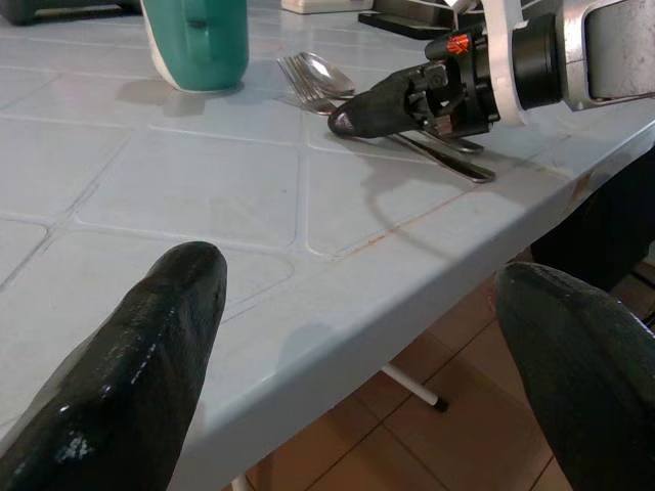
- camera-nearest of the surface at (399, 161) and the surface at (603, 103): The surface at (603, 103)
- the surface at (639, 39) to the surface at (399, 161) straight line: 13.0 cm
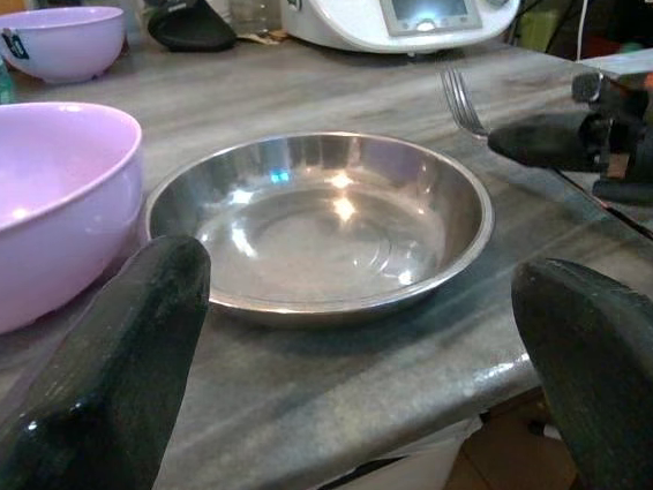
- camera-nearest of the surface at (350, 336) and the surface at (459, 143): The surface at (350, 336)
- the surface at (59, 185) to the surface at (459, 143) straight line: 25.5 cm
